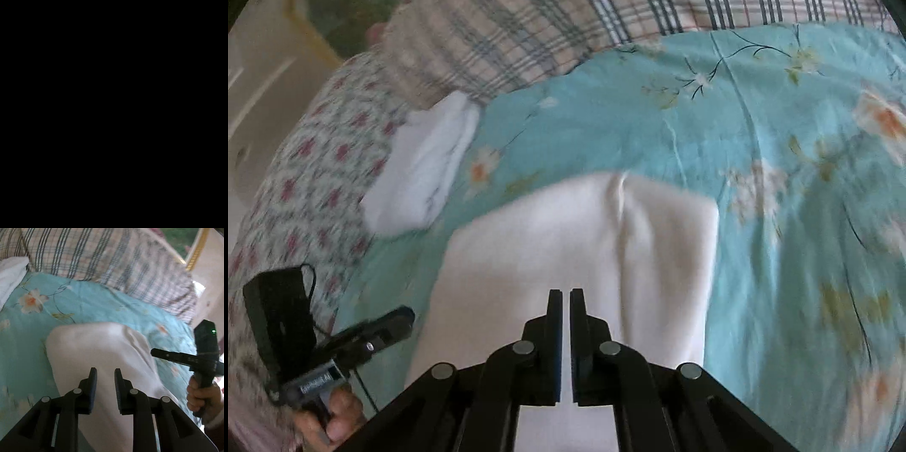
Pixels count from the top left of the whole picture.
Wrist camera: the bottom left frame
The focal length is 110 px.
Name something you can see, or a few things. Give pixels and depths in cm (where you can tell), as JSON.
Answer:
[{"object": "teal floral bedsheet", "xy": [12, 334]}, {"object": "plaid quilt", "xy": [90, 257], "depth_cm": 34.4}, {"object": "large white garment", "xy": [95, 348], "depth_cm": 21.1}]

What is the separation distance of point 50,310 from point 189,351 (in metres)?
0.752

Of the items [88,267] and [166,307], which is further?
[166,307]

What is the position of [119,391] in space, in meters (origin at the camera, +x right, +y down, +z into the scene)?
(0.007, 0.043, 0.083)

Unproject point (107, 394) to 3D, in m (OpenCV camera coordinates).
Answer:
(-0.007, 0.089, 0.161)

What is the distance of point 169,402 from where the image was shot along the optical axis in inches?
2.47

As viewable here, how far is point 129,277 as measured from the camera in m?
0.456

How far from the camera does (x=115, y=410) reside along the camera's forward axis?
5.72 inches

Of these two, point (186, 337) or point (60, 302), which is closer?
point (60, 302)

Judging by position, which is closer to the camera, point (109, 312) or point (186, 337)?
point (109, 312)

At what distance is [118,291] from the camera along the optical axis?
1.578 ft

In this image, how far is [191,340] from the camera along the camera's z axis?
72.2 centimetres

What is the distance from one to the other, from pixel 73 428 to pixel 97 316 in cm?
34.2

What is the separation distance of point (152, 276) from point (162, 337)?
13.28 inches

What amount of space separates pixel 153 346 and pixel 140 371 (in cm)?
23.3

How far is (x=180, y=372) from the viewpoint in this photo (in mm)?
367

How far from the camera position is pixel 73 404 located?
0.061 meters

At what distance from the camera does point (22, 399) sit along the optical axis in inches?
4.45
